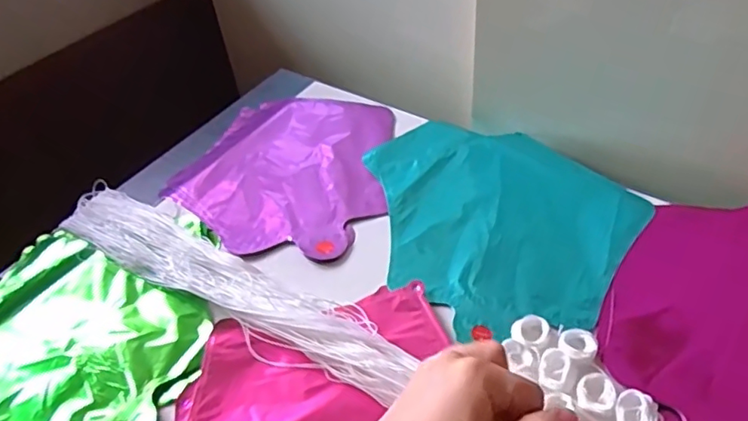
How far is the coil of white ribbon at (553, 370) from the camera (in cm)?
40.3
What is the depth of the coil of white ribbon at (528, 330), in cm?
42.7
